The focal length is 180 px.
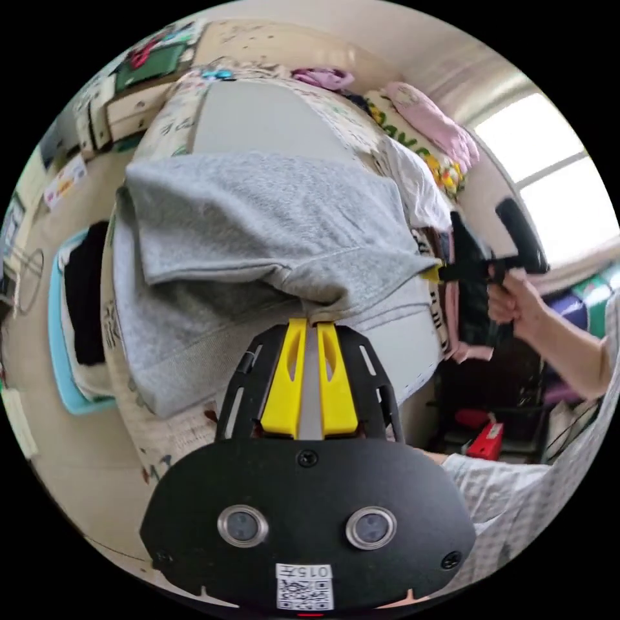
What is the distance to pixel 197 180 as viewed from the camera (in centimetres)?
15.4

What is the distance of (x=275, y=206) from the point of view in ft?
0.651

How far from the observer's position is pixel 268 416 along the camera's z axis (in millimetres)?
63

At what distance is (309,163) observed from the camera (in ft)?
0.818

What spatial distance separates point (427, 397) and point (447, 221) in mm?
1116

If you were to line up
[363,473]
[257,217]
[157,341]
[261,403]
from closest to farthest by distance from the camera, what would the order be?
[363,473] < [261,403] < [157,341] < [257,217]

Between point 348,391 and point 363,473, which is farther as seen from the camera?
point 348,391

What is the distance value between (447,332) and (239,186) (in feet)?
1.717

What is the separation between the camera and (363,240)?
0.845 ft

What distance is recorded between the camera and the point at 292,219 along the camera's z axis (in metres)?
0.207

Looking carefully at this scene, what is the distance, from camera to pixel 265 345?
9.6cm

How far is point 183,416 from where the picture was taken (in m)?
0.137

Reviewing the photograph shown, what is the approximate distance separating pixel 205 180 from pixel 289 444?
10.39 inches

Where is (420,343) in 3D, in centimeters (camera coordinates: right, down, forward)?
(22.1, 5.6, 32.7)

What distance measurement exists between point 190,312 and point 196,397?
0.085m

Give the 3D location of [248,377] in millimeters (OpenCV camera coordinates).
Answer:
(-29, 29, 78)

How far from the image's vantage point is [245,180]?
7.35 inches

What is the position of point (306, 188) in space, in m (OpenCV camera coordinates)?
(-0.008, -0.189, 0.231)

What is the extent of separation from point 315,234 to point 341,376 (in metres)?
0.192

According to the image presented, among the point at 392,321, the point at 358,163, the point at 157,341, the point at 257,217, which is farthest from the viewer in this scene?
the point at 358,163

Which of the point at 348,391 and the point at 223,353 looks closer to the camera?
the point at 348,391

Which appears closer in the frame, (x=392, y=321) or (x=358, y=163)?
(x=392, y=321)

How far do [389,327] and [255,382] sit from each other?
0.259m
